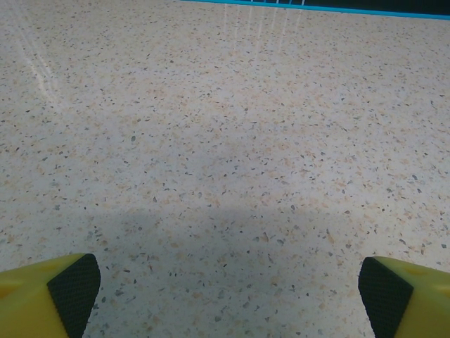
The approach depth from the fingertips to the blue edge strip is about 14 inches.
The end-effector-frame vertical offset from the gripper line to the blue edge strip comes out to 4 inches up.
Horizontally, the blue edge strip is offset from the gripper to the right.
